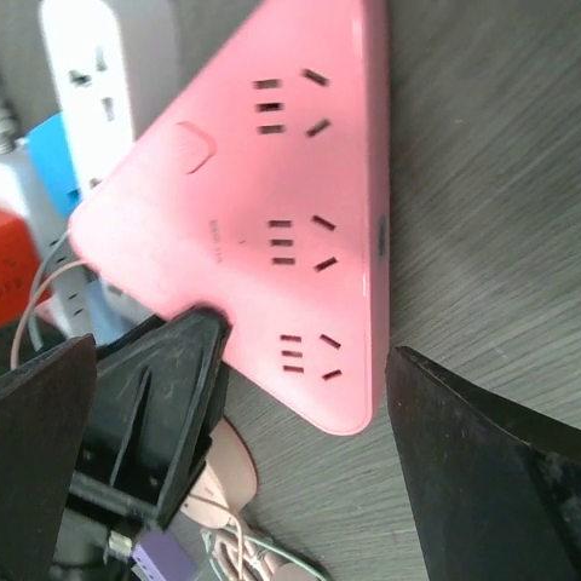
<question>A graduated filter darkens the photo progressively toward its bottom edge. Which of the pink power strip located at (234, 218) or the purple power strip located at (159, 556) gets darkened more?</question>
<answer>The purple power strip.</answer>
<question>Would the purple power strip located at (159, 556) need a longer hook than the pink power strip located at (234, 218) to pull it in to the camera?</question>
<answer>Yes.</answer>
